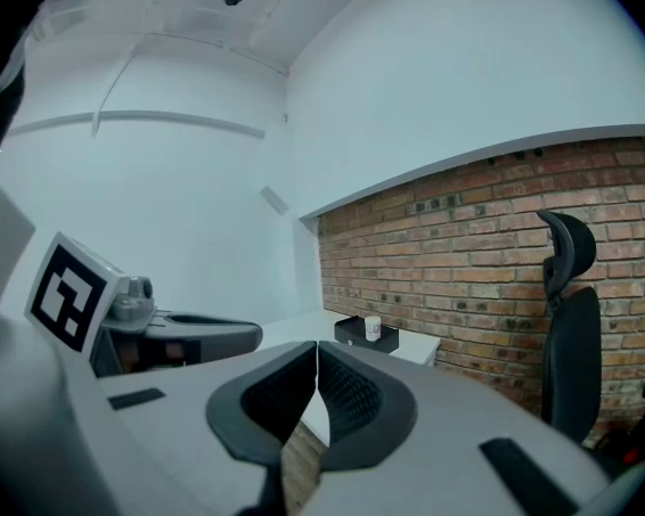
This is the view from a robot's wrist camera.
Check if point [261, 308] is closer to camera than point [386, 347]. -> no
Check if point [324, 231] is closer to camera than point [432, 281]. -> no
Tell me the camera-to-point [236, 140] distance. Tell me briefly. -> Approximately 1018 millimetres.
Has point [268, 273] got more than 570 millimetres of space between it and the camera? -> yes
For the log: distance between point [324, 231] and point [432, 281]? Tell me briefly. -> Close to 759 millimetres.
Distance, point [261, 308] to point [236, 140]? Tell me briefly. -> About 1198 millimetres, straight-line.
